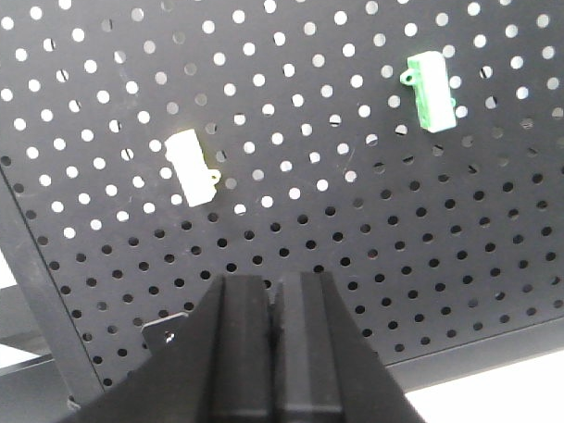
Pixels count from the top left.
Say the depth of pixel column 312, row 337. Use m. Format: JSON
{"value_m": 0.088}

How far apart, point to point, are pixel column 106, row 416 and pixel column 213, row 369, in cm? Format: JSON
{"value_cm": 1.9}

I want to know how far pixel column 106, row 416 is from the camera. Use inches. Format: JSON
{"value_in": 2.5}

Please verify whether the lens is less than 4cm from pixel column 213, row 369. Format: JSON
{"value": false}

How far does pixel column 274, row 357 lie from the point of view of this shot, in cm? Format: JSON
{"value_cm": 8.8}

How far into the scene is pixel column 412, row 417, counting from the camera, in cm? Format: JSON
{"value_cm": 6.9}

